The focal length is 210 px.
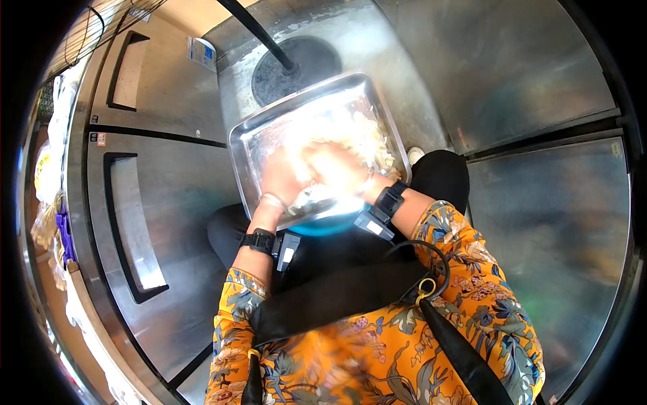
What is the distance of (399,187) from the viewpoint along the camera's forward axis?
31.3cm

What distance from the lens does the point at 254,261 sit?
0.301 metres

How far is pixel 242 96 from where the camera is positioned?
86.0 cm

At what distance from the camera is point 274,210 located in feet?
1.110

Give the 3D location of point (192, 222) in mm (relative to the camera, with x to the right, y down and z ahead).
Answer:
(-378, 41, 469)

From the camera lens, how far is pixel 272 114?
483 mm

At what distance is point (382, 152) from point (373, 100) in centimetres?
12.2

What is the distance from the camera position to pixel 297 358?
17.1 cm

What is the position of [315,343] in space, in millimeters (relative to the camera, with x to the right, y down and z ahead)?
(-18, 144, 185)

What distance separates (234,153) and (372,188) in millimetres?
368

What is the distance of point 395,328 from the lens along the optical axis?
0.178 meters

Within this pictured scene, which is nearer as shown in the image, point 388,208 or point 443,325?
point 443,325

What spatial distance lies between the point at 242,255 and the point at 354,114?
14.56 inches

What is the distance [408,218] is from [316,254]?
0.619 ft

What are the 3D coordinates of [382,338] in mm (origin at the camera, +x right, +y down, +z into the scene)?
(51, 134, 178)

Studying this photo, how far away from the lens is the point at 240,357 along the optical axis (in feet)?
0.631

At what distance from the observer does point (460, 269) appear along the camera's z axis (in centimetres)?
21.0

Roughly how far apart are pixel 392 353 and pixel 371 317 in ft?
0.170

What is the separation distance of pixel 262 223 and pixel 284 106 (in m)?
0.320
